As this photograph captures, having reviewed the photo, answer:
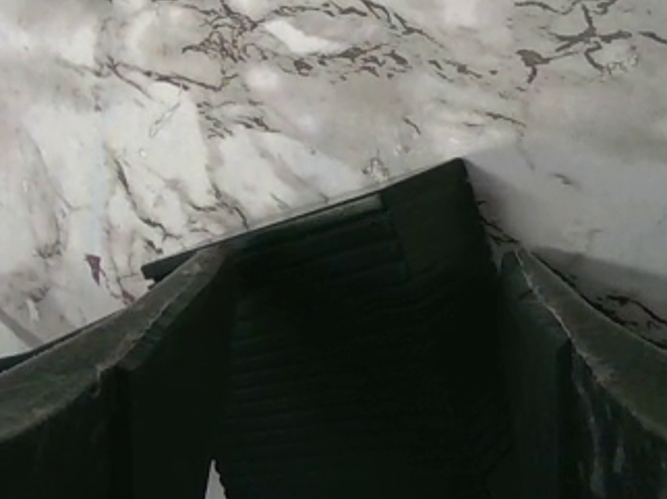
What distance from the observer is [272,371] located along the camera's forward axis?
0.524 ft

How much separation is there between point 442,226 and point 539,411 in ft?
0.146

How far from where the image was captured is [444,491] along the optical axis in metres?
0.143

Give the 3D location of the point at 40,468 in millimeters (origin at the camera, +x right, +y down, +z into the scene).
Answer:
(-24, 18, 71)

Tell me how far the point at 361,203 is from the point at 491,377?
0.040 meters

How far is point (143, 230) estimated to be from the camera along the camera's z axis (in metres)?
0.226

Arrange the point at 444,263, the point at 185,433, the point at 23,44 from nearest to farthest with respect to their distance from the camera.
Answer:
the point at 185,433 → the point at 444,263 → the point at 23,44

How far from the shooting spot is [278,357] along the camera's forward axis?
0.158 metres

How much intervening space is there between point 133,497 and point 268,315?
0.214ft

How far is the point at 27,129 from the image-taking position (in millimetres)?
253

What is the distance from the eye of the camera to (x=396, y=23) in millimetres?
153

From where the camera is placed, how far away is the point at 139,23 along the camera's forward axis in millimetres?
204

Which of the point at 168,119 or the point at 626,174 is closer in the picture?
the point at 626,174

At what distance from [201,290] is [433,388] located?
0.138 feet

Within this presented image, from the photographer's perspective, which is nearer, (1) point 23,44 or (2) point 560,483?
(2) point 560,483

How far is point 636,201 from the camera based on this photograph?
132mm

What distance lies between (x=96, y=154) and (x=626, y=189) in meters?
0.153

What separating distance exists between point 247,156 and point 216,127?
1.2 cm

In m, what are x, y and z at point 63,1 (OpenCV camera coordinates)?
(-0.074, -0.068, 0.223)

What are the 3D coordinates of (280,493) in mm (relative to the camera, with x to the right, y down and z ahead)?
(-10, 48, 168)

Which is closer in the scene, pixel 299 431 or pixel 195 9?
pixel 299 431

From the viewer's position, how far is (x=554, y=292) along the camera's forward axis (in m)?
0.116

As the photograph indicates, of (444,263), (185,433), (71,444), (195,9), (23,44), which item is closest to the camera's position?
(71,444)
